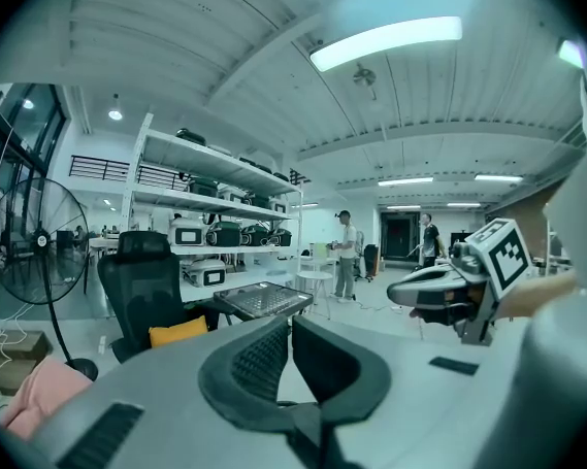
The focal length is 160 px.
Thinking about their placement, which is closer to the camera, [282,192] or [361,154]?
[282,192]

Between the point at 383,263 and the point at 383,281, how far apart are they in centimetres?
161.0

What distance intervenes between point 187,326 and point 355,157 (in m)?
3.72

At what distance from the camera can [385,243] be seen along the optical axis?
5.50m

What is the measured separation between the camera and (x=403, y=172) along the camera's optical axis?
10.914 ft

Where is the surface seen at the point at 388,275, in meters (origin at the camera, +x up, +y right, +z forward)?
(-1.378, 3.200, 4.701)

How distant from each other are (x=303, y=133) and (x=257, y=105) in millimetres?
931

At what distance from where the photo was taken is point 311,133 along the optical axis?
2.40 meters

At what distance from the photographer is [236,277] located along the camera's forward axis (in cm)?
176.0

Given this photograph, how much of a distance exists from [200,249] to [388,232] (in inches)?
244.31

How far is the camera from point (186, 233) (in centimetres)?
121.5

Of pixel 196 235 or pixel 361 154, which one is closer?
pixel 196 235

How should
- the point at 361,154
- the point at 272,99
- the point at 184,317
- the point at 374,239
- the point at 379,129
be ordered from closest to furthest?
1. the point at 184,317
2. the point at 272,99
3. the point at 379,129
4. the point at 361,154
5. the point at 374,239

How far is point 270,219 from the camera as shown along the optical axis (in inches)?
88.01

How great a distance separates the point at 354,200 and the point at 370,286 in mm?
2861

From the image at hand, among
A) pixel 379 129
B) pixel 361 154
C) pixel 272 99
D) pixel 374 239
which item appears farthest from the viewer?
pixel 374 239

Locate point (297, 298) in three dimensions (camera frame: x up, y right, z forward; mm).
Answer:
(-524, 35, 1214)

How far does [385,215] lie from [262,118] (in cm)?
545.4

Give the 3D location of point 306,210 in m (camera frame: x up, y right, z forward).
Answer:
(0.890, 0.502, 5.766)

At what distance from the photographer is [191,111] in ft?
4.68

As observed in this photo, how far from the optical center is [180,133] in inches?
43.06

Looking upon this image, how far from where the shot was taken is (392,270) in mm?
5551

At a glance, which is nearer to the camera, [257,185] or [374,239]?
[257,185]
